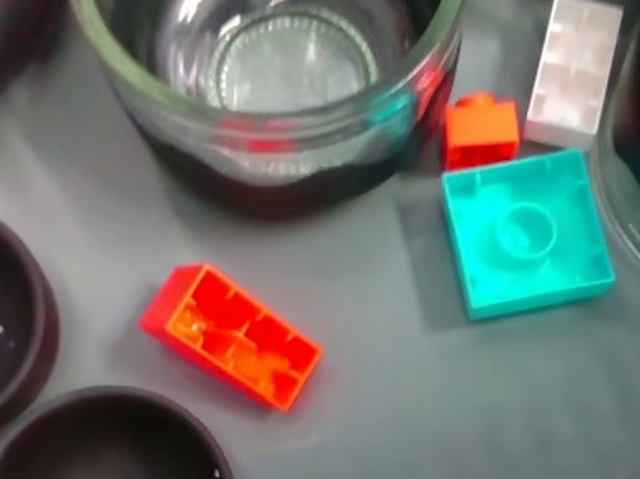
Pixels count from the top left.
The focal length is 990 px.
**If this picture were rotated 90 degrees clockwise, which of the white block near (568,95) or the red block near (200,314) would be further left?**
The red block

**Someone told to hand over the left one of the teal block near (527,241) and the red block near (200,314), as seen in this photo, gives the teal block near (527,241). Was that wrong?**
Yes

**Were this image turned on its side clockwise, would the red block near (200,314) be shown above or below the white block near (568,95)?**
Above

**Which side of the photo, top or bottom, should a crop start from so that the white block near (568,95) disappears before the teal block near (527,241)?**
Top

